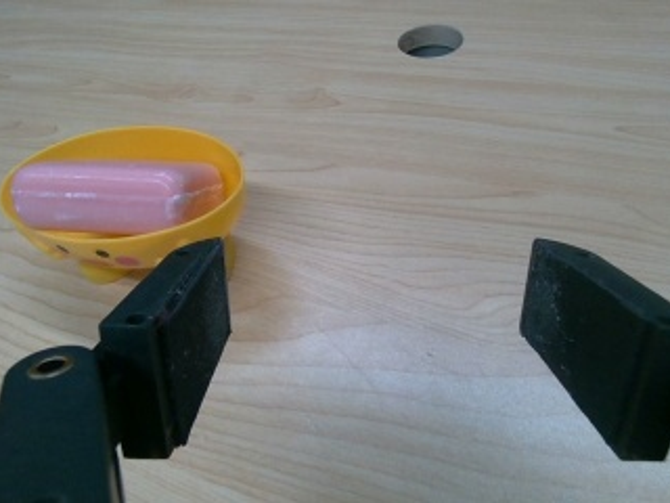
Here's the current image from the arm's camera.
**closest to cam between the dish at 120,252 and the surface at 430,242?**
dish at 120,252

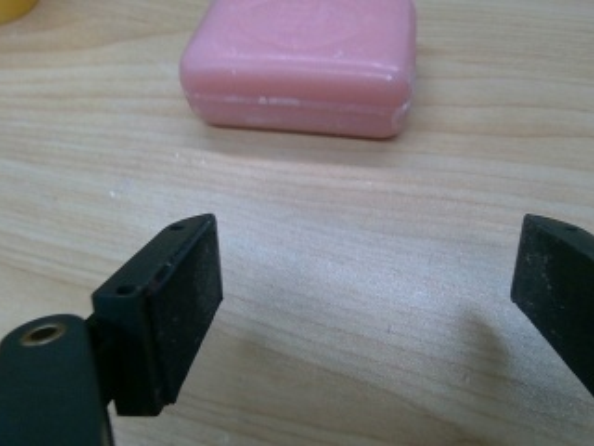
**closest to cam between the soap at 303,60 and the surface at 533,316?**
surface at 533,316

